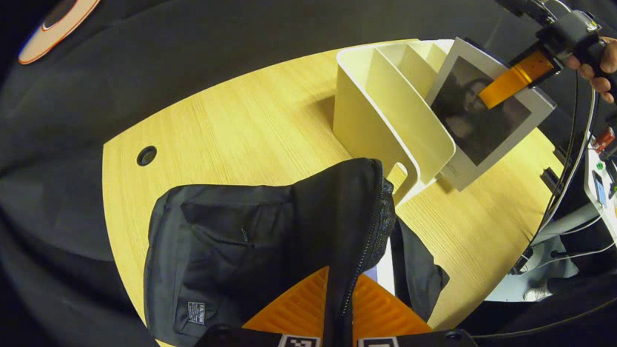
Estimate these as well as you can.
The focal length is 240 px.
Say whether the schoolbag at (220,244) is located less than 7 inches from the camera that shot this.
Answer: no
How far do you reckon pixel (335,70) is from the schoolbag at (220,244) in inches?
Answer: 21.2 inches
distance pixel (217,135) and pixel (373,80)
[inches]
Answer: 13.0 inches
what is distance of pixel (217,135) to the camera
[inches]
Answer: 18.4 inches
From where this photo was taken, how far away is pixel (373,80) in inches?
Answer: 15.1 inches
